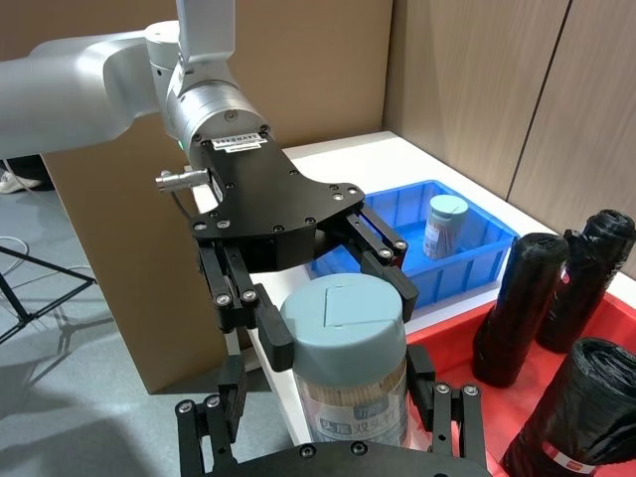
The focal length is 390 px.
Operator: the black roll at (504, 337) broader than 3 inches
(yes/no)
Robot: No
